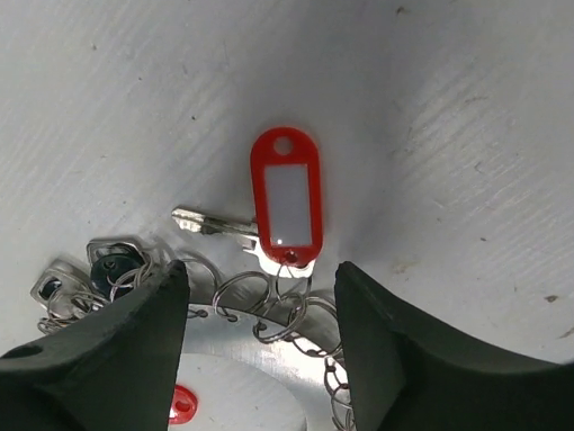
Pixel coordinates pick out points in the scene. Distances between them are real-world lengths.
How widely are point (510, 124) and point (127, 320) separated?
0.116 metres

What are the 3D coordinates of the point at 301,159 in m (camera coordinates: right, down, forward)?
(0.004, -0.018, 0.139)

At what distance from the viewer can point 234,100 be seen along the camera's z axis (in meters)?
0.134

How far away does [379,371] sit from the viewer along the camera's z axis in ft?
0.304

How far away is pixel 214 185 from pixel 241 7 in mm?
56

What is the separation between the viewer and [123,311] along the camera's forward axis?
3.77 inches

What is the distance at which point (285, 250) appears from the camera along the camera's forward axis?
0.155 m

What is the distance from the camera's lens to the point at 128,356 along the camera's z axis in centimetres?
8.2

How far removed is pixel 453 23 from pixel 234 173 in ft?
0.253

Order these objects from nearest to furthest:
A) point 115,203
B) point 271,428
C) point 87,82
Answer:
1. point 87,82
2. point 115,203
3. point 271,428

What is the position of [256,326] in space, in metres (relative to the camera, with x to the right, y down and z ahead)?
(-0.013, 0.044, 0.174)

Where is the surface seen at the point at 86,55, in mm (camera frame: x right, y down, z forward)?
(-62, -49, 131)

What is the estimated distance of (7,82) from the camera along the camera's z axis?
0.138m

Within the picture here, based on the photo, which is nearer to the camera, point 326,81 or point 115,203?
point 326,81

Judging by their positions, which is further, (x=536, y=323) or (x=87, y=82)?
(x=536, y=323)

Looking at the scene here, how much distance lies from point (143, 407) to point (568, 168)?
13.4 cm

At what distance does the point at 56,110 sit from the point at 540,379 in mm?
149

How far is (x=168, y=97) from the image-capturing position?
5.32 inches

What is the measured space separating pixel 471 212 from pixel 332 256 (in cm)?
4.8

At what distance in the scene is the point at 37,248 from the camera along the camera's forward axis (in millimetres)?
170

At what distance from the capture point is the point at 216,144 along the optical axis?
0.141 meters

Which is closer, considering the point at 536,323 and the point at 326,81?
the point at 326,81

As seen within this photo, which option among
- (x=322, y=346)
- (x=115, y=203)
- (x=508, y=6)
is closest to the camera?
(x=508, y=6)
